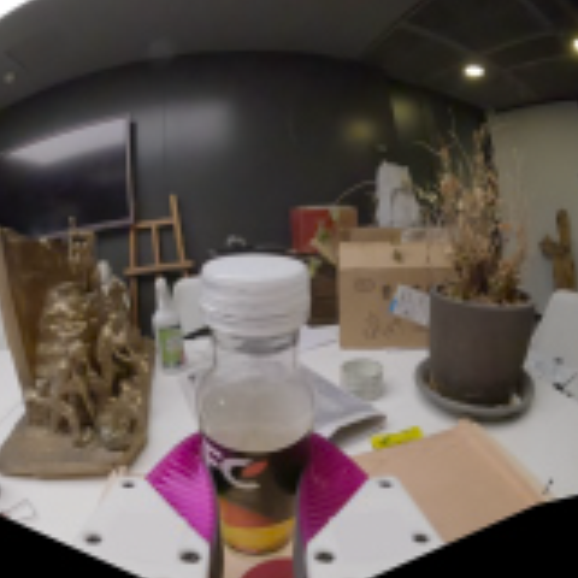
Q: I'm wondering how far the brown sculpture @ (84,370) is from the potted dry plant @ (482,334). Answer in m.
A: About 0.638 meters
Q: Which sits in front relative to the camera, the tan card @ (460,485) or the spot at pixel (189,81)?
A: The tan card @ (460,485)
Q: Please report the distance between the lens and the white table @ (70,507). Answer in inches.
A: About 10.3 inches
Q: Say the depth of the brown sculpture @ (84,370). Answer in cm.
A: About 41.3 centimeters
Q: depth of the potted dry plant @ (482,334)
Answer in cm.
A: About 43.3 centimeters
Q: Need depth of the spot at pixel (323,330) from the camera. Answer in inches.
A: About 38.8 inches
